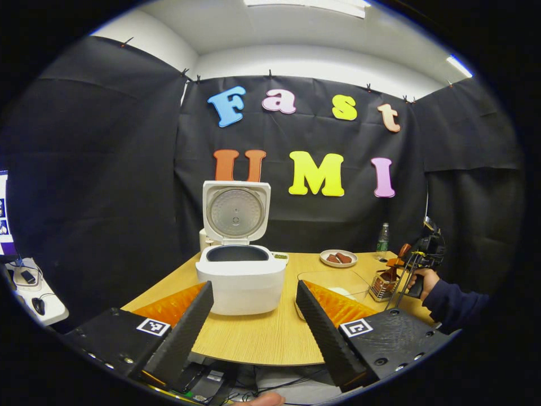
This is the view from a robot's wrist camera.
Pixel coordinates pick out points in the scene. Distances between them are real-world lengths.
What's the distance between the spot at pixel <161, 219> and the spot at pixel <390, 127>? 155.6 cm
Straight-line distance, the spot at pixel <358, 131> to the spot at pixel <220, 146>? 87.1 cm
farther from camera: the spot at pixel <299, 190> or the spot at pixel <266, 202>? the spot at pixel <299, 190>
